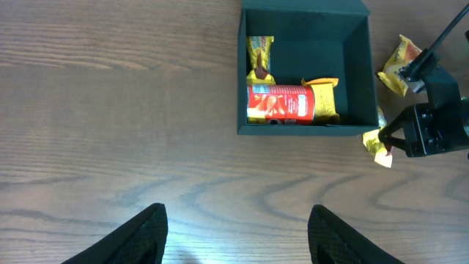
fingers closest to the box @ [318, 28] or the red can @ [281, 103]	the red can
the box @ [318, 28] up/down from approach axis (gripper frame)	0.054 m up
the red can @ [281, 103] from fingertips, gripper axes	0.064 m to the right; 0.042 m down; 0.256 m forward
